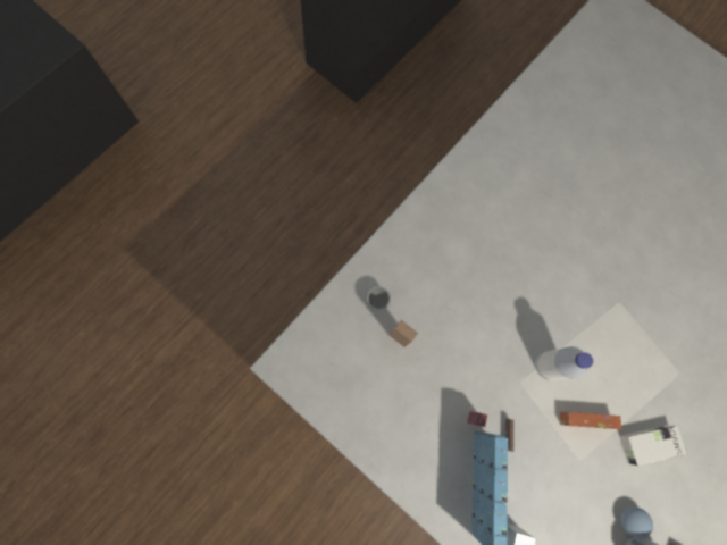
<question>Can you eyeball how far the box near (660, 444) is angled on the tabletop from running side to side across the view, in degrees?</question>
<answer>about 11 degrees</answer>
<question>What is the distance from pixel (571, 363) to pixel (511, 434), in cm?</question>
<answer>about 19.7 cm</answer>
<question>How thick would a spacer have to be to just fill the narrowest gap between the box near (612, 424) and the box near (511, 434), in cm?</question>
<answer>about 11.0 cm</answer>
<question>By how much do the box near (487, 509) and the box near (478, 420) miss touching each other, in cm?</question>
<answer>about 1.2 cm</answer>
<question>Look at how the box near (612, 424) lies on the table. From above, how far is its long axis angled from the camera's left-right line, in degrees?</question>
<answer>about 4 degrees</answer>
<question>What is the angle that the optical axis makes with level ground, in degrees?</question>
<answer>about 75 degrees</answer>
